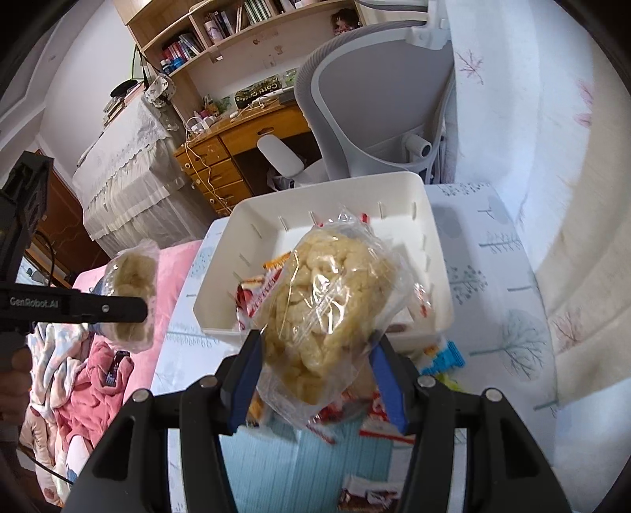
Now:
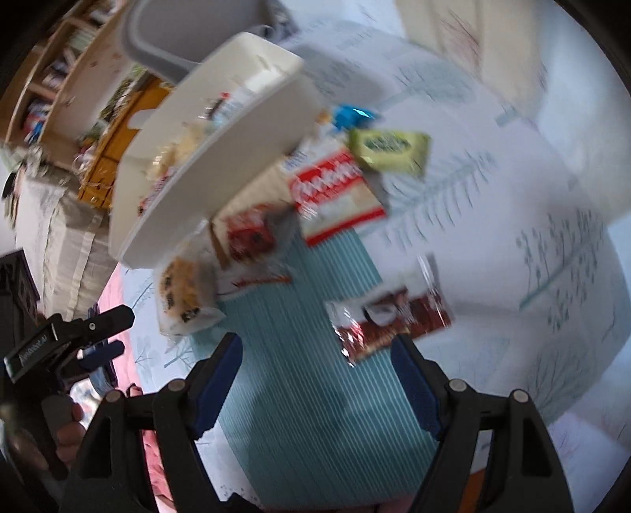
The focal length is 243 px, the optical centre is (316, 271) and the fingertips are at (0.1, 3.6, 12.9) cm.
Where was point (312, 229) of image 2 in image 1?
[369, 428]
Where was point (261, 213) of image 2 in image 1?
[344, 401]
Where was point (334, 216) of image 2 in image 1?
[387, 431]
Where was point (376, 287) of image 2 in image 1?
[381, 482]
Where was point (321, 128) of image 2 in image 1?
[424, 359]
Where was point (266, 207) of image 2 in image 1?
[349, 397]
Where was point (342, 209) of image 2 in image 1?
[395, 432]
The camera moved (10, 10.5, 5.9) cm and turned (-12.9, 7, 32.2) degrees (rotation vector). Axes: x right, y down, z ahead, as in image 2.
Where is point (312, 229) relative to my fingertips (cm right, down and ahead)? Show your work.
Same point in image 1: (369, 428)
Lens distortion: too large to triangulate
Estimated depth ≈ 19.5 cm
Right of the camera = (x - centre x) × depth / focal length = (312 - 316) × 19.5 / 243 = -0.3 cm
Down from the camera = (y - centre y) × depth / focal length = (229 - 271) × 19.5 / 243 = -3.4 cm
From the fingertips = (right, down, depth) - fingertips = (-0.3, -3.4, 19.5) - (0.1, 3.6, 12.9) = (-0.4, -7.0, 6.6) cm
Between the fingers? no
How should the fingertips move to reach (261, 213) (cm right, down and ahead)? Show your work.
Same point in image 1: (344, 401)
Lens distortion: too large to triangulate
Estimated depth ≈ 19.6 cm
Right of the camera ≈ -4.6 cm
Down from the camera ≈ -4.9 cm
From the fingertips = (right, down, depth) - fingertips = (-4.6, -4.9, 19.6) - (0.1, 3.6, 12.9) = (-4.7, -8.5, 6.7) cm
Between the fingers? no
